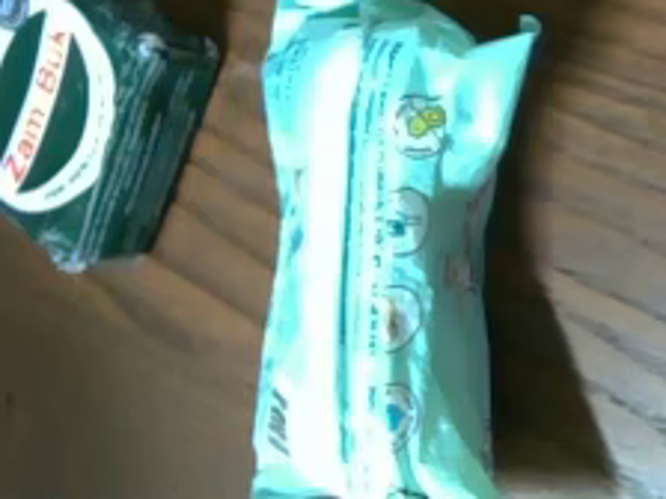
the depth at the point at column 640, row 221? 18.8 centimeters.
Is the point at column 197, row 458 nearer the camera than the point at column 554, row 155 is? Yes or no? No.
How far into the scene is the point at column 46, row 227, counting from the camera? 25.9 centimeters.
